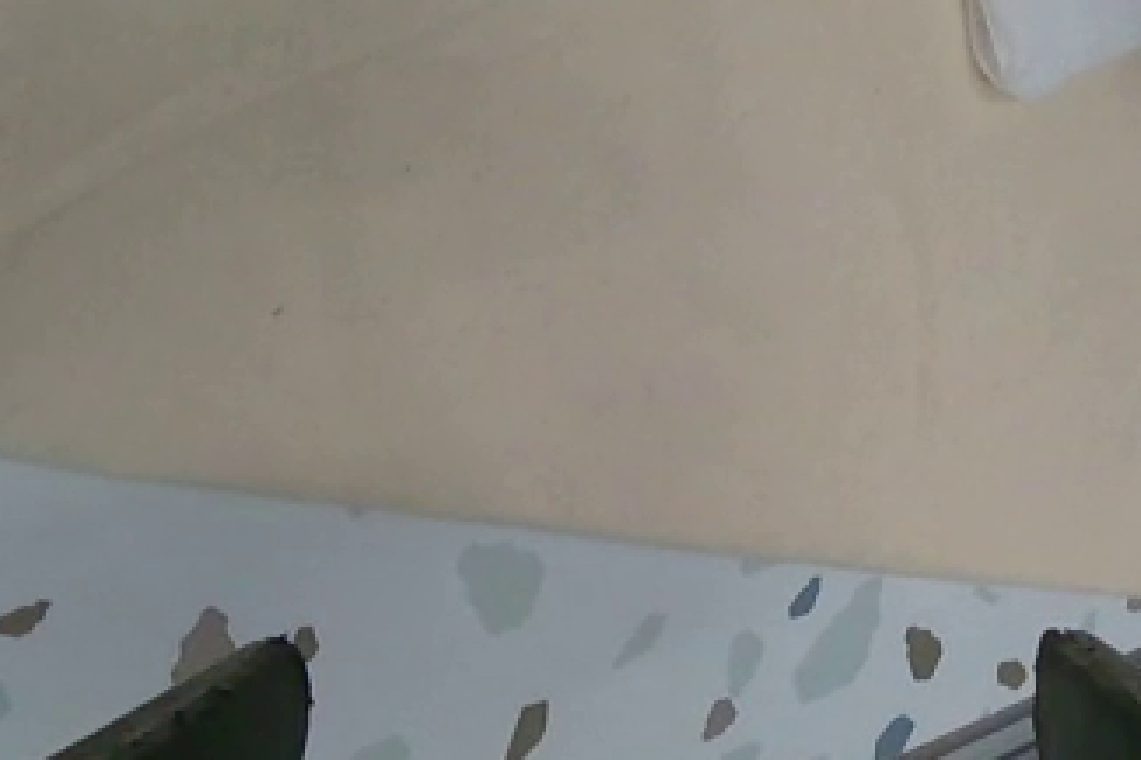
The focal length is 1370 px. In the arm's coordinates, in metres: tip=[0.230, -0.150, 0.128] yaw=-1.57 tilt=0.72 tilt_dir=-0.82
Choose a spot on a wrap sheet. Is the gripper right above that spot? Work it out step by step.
Wrap sheet: at (470, 120)
Where the gripper would land: (337, 358)
Error right in the picture ≈ 0.028 m
Error up in the picture ≈ 0.039 m
Picture right, in the arm's axes = (cos(yaw), sin(yaw)) = (cos(-1.57), sin(-1.57)) = (0.001, -1.000)
Picture up, in the arm's axes = (-sin(yaw), cos(yaw)) = (1.000, 0.001)
Move = error right × picture right + error up × picture up = 0.028 × (0.001, -1.000) + 0.039 × (1.000, 0.001) = (0.039, -0.028) m
Target = tip + move = (0.230, -0.150) + (0.039, -0.028) = (0.269, -0.178) m
Length of the move = √(0.039² + (-0.028)²) = 0.048 m
Lined up (within 0.02 m)? 0.048 ≥ 0.02, so no
